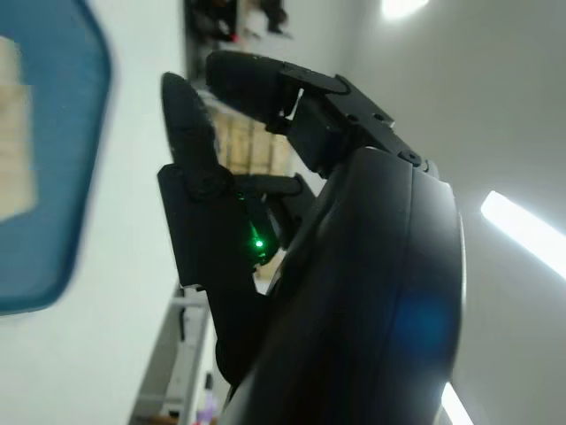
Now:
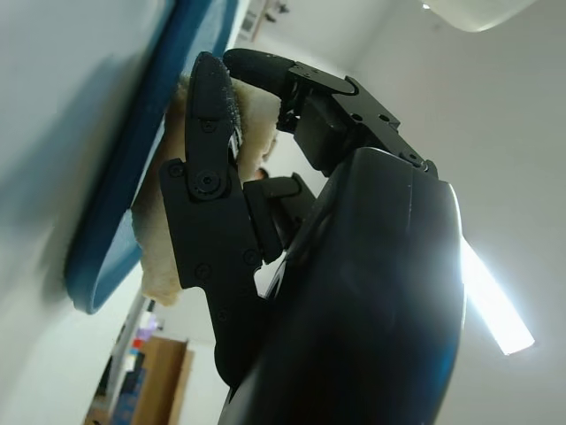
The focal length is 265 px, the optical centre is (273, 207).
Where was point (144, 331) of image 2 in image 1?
[204, 414]
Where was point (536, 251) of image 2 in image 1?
out of view
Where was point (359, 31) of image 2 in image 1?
[335, 57]
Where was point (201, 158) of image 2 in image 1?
on the gripper
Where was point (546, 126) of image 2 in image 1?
[558, 63]
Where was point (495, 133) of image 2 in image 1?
[508, 91]
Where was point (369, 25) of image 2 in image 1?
[342, 49]
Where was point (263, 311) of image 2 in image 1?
on the gripper
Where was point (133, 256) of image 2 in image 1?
[43, 299]
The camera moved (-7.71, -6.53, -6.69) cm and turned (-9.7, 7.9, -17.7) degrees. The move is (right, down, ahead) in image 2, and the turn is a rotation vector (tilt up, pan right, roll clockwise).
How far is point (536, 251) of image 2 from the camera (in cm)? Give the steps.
Match in image 1: out of view, so can't triangulate
Estimated depth ≈ 171.3 cm
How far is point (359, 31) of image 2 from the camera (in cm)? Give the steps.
Match in image 1: (335, 57)
Lens distortion: small
With the camera's turn undone = (335, 57) rotated by (9.7, -7.9, 17.7) degrees = (355, 22)
Disparity in y = 22 - 31 = -9 px, too small to triangulate
Estimated depth ≈ 388.6 cm
